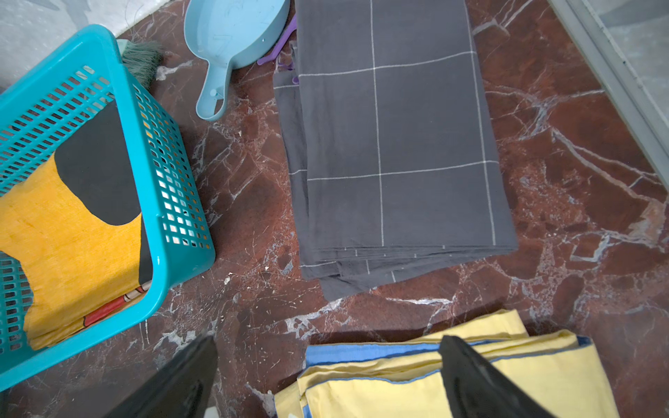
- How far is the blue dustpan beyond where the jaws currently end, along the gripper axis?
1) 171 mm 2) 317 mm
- 2
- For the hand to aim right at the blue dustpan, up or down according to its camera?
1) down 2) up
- 2
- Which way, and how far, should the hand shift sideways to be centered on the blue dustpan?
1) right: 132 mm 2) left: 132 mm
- 2
